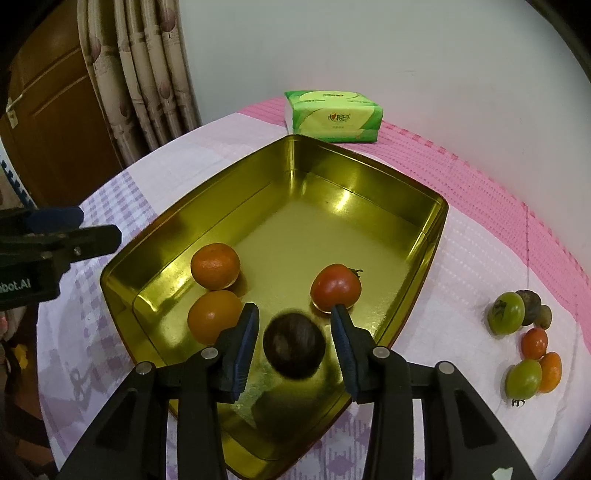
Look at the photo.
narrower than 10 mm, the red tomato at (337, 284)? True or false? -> False.
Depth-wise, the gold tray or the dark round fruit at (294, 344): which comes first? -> dark round fruit
